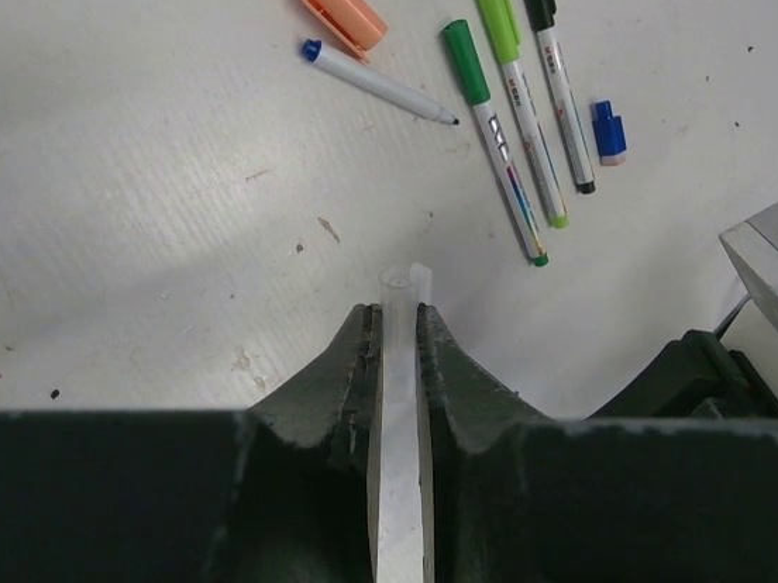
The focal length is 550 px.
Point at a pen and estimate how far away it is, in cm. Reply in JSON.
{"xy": [458, 40], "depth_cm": 27.0}
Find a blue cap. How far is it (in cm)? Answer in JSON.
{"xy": [608, 126], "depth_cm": 33.8}
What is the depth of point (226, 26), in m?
0.22
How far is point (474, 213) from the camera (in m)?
0.29
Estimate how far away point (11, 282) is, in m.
0.18
